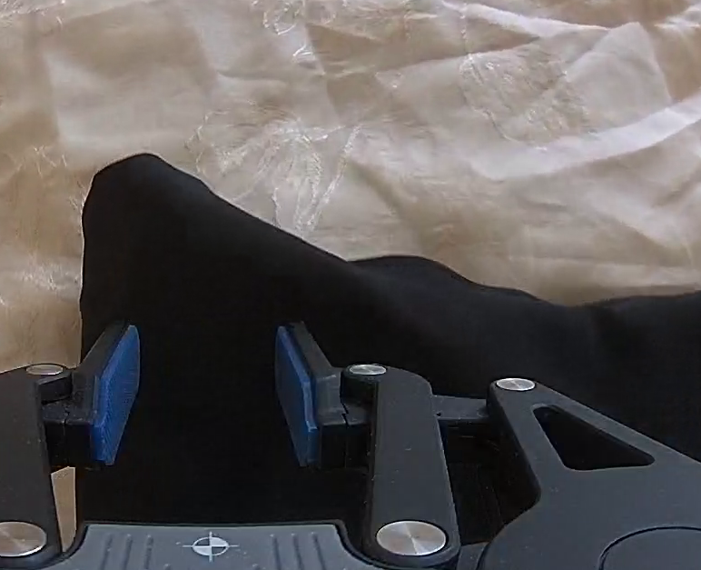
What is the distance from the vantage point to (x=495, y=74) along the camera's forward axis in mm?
273

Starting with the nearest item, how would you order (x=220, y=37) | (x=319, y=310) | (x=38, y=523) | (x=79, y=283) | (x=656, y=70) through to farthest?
(x=38, y=523), (x=319, y=310), (x=79, y=283), (x=220, y=37), (x=656, y=70)

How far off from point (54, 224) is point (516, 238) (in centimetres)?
16.7

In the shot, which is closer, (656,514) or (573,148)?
(656,514)

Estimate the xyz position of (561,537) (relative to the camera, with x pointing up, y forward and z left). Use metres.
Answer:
(-0.027, 0.067, -0.024)

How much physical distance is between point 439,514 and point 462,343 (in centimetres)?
11.5

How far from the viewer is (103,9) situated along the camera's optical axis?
244 mm

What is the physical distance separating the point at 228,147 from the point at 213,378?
0.328ft

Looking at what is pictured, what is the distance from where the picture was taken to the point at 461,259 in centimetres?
24.3

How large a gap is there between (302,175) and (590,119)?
0.430 ft

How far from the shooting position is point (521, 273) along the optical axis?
0.244m

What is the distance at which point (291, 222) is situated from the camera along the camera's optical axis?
9.31 inches

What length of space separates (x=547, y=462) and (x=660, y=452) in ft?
0.054

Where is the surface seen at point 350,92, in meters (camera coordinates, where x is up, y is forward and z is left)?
(0.075, 0.258, -0.001)

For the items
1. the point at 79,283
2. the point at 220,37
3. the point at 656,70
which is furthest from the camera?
the point at 656,70

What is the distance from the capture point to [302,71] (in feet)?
0.840

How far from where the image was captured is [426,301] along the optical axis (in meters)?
0.189

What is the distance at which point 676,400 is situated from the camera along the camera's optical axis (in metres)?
0.213

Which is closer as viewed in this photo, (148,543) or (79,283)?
(148,543)

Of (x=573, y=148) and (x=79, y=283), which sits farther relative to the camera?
(x=573, y=148)

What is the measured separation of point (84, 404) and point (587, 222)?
0.209 m

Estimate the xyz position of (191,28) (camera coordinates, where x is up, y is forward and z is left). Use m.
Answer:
(0.102, 0.249, 0.062)

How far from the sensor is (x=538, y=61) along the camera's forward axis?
0.280 metres
